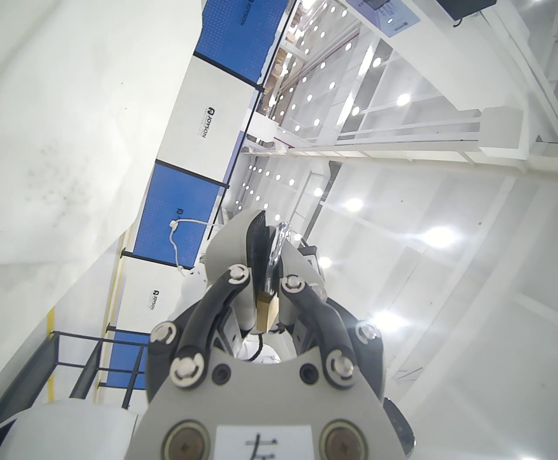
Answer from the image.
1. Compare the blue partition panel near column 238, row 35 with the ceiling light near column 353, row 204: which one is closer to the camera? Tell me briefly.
The blue partition panel, by the look of it.
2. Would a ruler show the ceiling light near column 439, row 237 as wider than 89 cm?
No
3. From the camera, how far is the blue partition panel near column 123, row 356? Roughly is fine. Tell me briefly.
Roughly 382 cm from the viewpoint.
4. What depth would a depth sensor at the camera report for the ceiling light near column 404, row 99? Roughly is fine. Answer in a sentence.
Its depth is about 427 cm.
